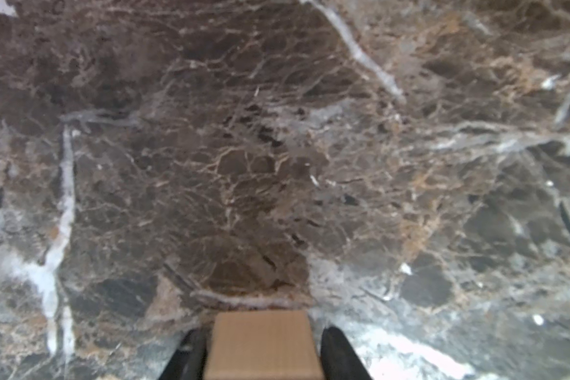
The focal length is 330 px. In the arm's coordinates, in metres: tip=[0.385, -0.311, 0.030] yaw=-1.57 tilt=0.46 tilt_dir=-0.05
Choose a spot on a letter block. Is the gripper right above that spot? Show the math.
Letter block: pixel (262, 359)
Where the gripper would land: (258, 342)
Gap right in the image ≈ 0.000 m
Gap up in the image ≈ 0.004 m
Image right, in the arm's axes = (cos(yaw), sin(yaw)) = (cos(-1.57), sin(-1.57)) = (0.001, -1.000)
Image up, in the arm's axes = (-sin(yaw), cos(yaw)) = (1.000, 0.001)
Move = gap right × image right + gap up × image up = 0.000 × (0.001, -1.000) + 0.004 × (1.000, 0.001) = (0.004, 0.000) m
Goal = tip + move = (0.385, -0.311) + (0.004, 0.000) = (0.389, -0.311) m
Distance to move = √(0.004² + 0.000²) = 0.004 m
Lined up (within 0.02 m)? 0.004 < 0.02, so yes
